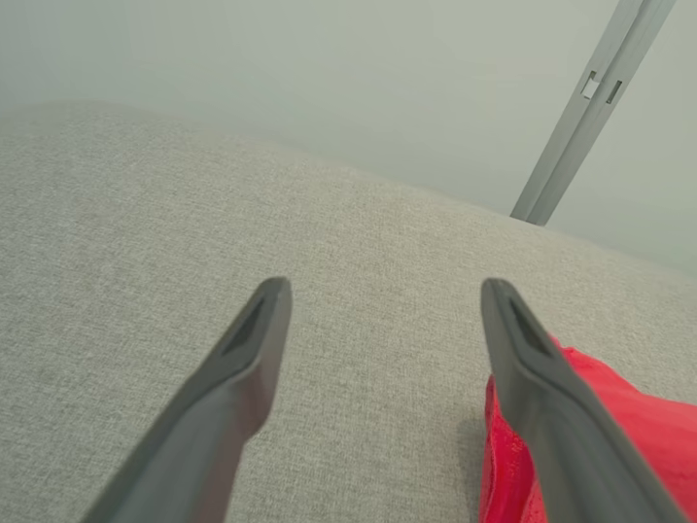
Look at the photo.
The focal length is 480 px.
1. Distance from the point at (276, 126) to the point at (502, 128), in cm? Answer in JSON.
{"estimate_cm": 32}
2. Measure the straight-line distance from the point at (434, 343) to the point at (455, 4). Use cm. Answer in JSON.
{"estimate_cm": 48}
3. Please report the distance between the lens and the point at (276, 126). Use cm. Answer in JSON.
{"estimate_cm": 71}
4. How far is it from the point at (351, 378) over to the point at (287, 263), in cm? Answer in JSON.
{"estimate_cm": 9}
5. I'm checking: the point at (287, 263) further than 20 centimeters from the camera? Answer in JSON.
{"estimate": true}
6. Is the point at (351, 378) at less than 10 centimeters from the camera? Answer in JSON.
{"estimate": false}
